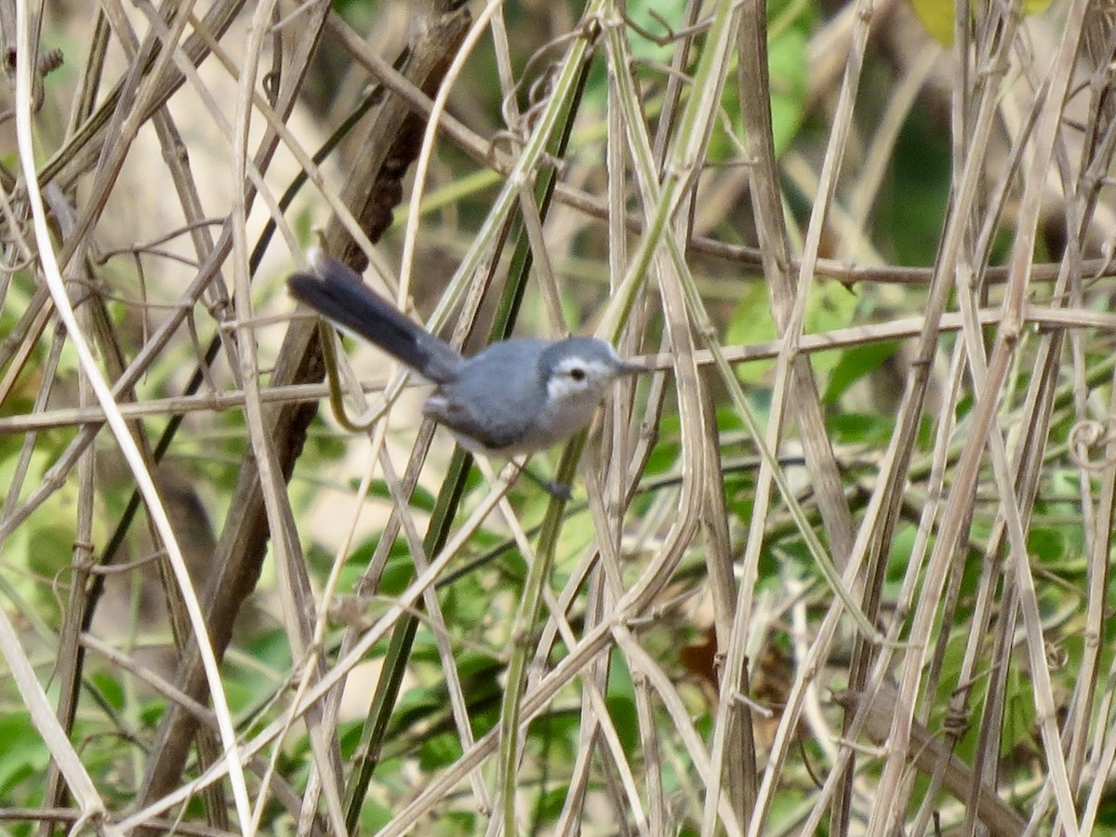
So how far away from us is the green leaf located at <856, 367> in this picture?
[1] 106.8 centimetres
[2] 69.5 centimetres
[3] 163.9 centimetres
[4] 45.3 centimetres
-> 2
